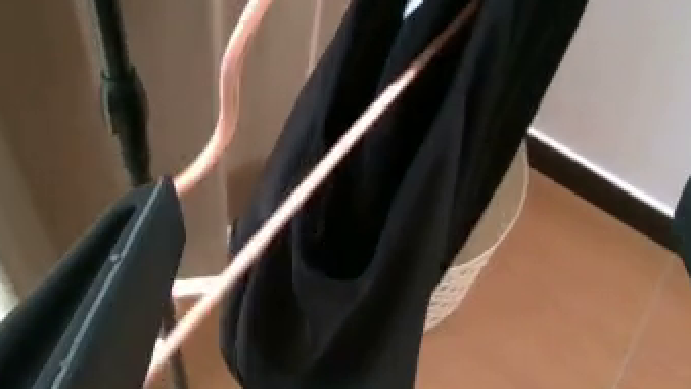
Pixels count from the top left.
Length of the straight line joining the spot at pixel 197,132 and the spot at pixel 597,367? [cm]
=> Looks like 93.0 cm.
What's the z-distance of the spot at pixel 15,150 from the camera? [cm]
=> Roughly 74.7 cm.
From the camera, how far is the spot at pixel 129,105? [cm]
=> Looks like 51.0 cm.
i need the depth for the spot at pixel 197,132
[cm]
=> I'd say 99.8 cm.
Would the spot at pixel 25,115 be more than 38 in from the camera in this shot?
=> no
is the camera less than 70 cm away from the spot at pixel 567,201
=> no
